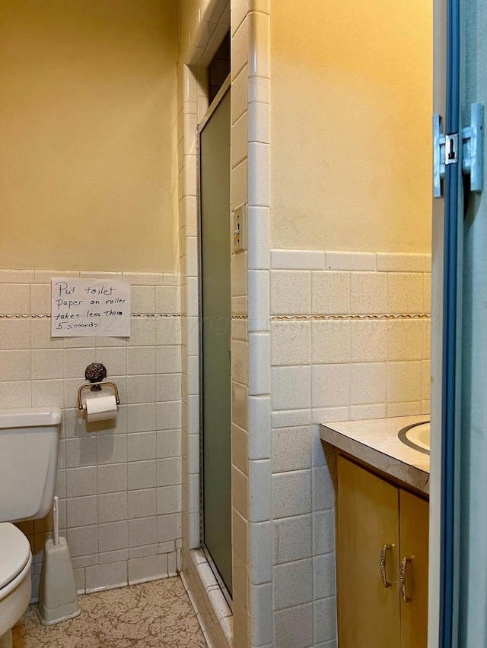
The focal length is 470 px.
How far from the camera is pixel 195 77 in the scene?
185 centimetres

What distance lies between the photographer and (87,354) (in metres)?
1.85

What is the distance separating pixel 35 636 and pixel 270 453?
1166mm

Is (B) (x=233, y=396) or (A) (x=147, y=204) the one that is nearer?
(B) (x=233, y=396)

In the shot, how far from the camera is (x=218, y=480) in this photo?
1653 mm

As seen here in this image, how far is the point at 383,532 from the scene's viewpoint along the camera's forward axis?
104cm

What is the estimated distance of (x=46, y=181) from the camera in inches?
70.7

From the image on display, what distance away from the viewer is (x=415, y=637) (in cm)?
94

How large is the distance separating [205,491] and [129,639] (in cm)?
54

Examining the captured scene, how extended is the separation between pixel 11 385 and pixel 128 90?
1.24 m

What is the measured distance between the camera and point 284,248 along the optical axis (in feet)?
3.95

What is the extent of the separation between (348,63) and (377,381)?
87 centimetres

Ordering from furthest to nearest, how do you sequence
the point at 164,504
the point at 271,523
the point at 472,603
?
the point at 164,504, the point at 271,523, the point at 472,603

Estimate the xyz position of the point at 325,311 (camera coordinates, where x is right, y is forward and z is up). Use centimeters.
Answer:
(22, 125, 3)

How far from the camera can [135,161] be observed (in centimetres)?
192

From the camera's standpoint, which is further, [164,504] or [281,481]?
[164,504]

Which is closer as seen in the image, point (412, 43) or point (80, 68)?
point (412, 43)

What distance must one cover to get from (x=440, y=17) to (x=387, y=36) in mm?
855

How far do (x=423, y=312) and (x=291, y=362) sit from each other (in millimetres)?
451

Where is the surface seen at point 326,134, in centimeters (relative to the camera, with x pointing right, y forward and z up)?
(22, 124, 50)

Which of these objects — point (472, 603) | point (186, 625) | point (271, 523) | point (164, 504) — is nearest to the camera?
point (472, 603)

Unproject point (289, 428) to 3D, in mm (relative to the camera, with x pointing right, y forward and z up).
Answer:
(118, 1210, -268)

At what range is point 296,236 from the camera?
4.00 ft
